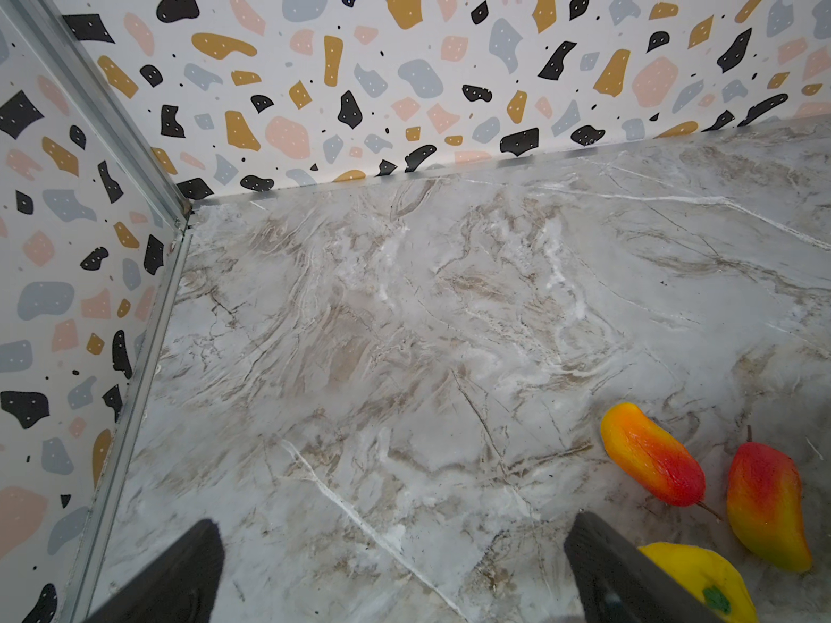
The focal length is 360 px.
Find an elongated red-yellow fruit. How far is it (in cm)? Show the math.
Position in the image: (652, 456)
Endpoints: (634, 479), (671, 435)
Span in the image = √((671 − 634)² + (479 − 435)²) = 57 px
Real span ≈ 4.3 cm
Distance from the camera = focal length × real span ÷ span in the image = 360 × 4.3 ÷ 57 = 27.2 cm
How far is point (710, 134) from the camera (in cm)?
50.6
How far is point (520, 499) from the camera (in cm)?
30.3
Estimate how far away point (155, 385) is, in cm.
38.8
